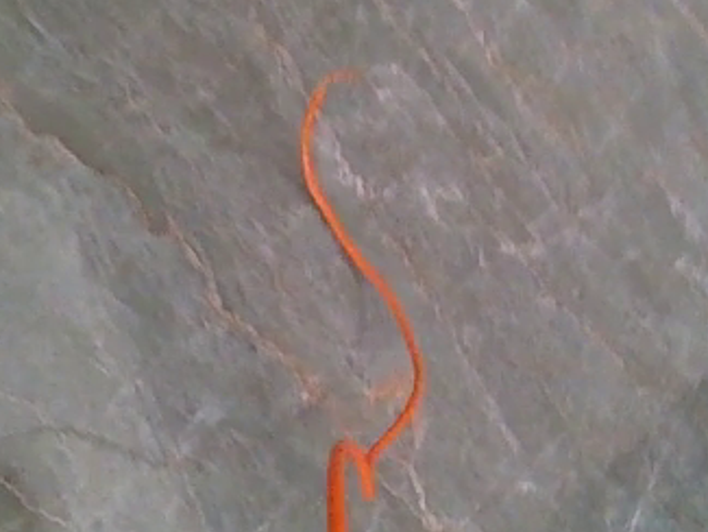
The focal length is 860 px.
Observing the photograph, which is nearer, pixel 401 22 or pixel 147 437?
pixel 147 437

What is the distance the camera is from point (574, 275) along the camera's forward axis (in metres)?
0.244

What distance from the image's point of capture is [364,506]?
196 mm

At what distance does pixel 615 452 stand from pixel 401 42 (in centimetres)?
12.8

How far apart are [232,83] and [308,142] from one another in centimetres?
2.2

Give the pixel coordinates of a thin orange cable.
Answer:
(417, 360)

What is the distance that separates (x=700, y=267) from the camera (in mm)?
275

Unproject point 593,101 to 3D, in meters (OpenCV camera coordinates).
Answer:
(0.071, -0.049, 0.259)

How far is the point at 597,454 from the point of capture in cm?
23.8

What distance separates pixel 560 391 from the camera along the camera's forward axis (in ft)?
0.769

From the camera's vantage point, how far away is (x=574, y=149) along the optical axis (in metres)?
0.251

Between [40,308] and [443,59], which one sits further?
[443,59]

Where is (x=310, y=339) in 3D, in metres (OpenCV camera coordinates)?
(-0.010, 0.017, 0.195)

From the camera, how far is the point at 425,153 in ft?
0.726

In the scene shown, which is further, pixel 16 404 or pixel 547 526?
pixel 547 526

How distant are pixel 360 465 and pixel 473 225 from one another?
72mm

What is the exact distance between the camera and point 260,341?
188 mm
